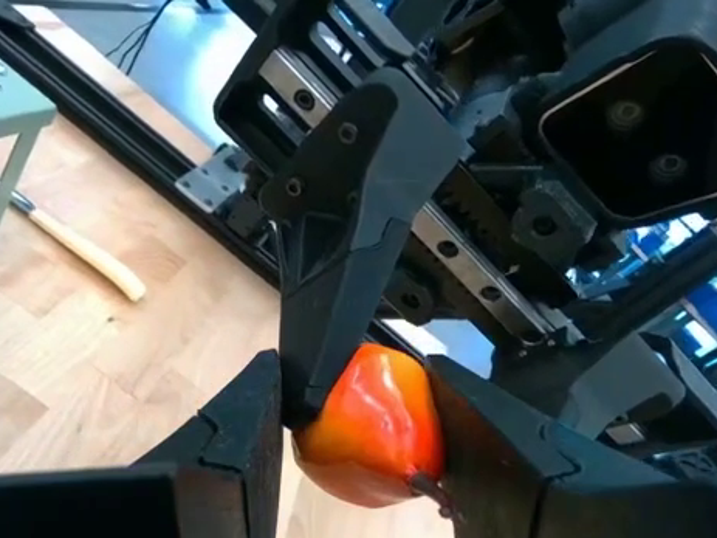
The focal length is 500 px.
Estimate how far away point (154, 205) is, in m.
0.530
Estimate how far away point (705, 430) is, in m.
0.150
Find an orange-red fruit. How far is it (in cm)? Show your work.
Location: (370, 442)
Opposite edges: (334, 496), (427, 377)
Size in pixels = sqrt((427 - 334)^2 + (496 - 377)^2) = 151 px
True size ≈ 2.9 cm
Depth = focal length * true size / size in pixels = 500 * 2.9 / 151 = 9.6 cm
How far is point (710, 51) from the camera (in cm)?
11.3
